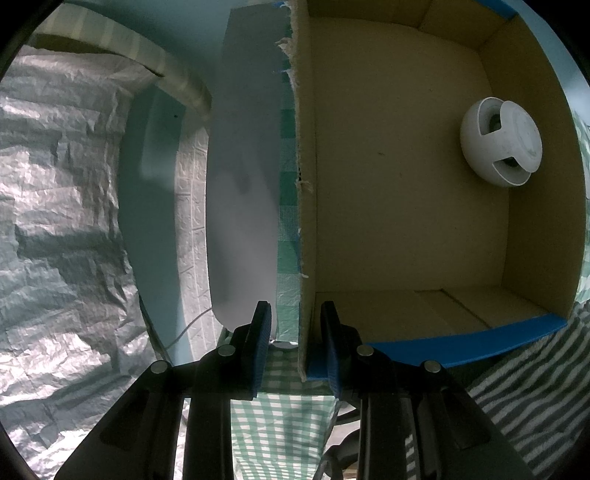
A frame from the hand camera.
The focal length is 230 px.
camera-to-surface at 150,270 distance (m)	0.413
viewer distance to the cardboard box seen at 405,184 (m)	0.168
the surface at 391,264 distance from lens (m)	0.181
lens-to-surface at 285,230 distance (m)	0.191
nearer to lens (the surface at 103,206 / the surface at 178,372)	surface at 178,372
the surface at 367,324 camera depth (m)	0.134
